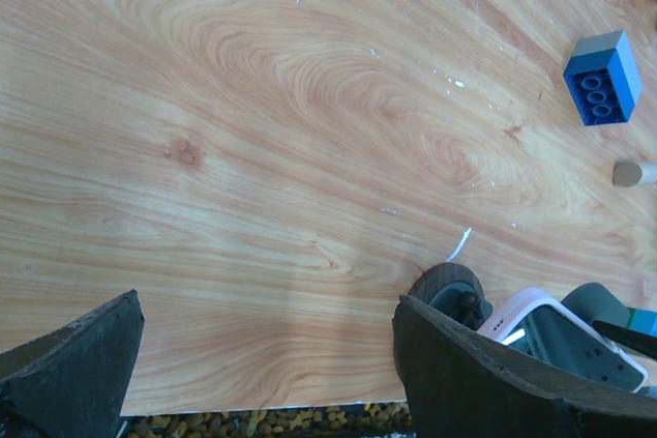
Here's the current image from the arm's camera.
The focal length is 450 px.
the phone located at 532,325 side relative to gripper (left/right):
Right.
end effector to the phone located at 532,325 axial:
2 centimetres.
